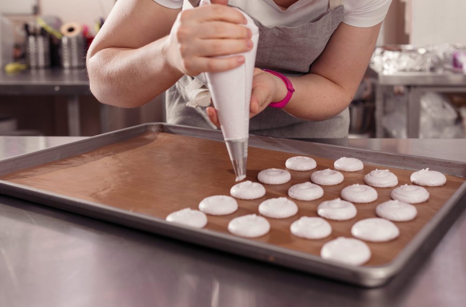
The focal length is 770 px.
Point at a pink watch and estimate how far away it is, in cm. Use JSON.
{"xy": [288, 87], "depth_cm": 110.5}
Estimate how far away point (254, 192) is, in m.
0.96
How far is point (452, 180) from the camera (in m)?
1.01
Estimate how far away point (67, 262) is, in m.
0.81
